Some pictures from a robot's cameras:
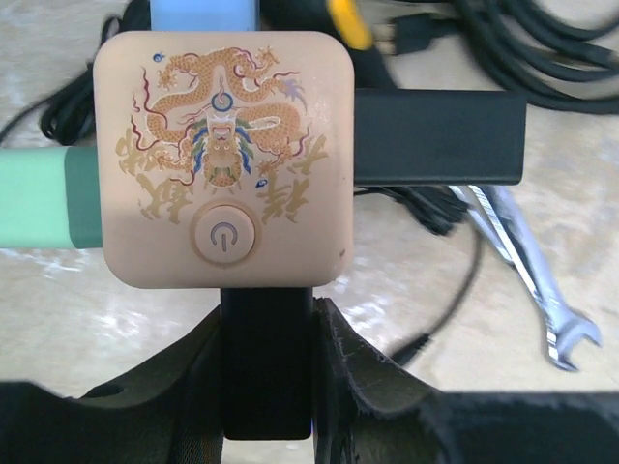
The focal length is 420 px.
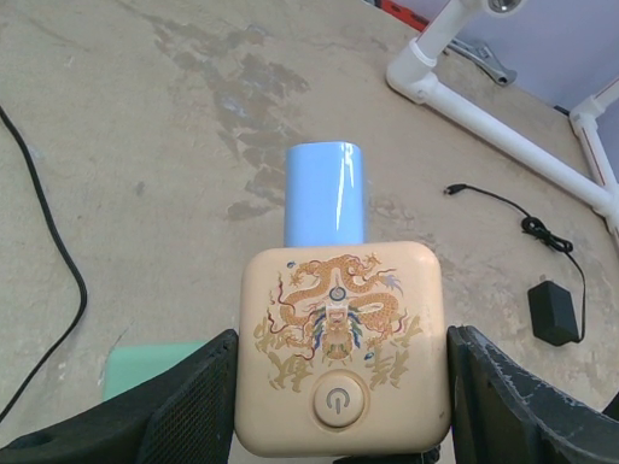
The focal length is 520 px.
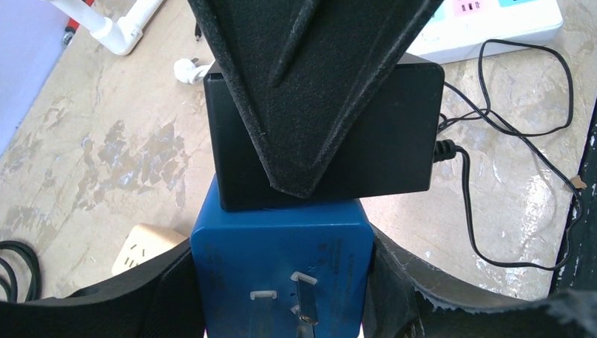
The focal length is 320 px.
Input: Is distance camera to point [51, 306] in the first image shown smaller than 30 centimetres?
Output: Yes.
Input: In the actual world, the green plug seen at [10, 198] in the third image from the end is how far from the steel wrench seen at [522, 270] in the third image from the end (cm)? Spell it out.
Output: Twenty-two centimetres.
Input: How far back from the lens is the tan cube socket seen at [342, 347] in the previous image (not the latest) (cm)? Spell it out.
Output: Thirteen centimetres.
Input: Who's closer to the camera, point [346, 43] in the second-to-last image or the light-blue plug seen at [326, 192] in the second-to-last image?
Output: The light-blue plug seen at [326, 192] in the second-to-last image.
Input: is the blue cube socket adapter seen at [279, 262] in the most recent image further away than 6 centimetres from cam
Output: Yes.
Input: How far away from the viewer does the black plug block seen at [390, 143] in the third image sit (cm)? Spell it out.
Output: Ten centimetres.
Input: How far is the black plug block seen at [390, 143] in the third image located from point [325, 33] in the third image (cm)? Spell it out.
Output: Four centimetres.
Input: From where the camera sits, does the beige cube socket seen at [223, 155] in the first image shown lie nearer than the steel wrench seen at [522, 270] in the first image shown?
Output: Yes.
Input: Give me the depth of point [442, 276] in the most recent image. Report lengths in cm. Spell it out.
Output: Eight centimetres.
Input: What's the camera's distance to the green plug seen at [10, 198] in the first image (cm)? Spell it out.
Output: Ten centimetres.
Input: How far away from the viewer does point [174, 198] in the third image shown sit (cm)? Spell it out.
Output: Thirty-eight centimetres.
